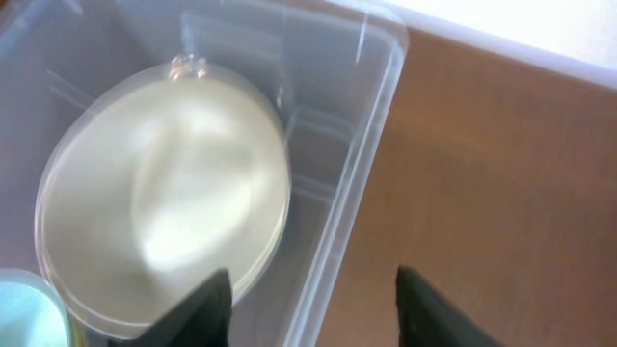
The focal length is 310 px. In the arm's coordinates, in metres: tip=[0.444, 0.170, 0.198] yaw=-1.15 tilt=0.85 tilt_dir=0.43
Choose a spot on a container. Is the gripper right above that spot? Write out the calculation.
Container: at (318, 52)
Where the gripper would land: (307, 303)
Error right in the picture ~ 0.009 m
Error up in the picture ~ 0.171 m
Picture right, in the arm's axes = (cos(yaw), sin(yaw)) = (cos(-1.15), sin(-1.15)) = (0.408, -0.913)
Picture up, in the arm's axes = (-sin(yaw), cos(yaw)) = (0.913, 0.408)
Move = error right * picture right + error up * picture up = 0.009 * (0.408, -0.913) + 0.171 * (0.913, 0.408) = (0.160, 0.062) m
Goal = tip + move = (0.444, 0.170) + (0.160, 0.062) = (0.604, 0.232) m
Distance to move = sqrt(0.160**2 + 0.062**2) = 0.172 m
Lined up (within 0.02 m)? 0.172 >= 0.02, so no
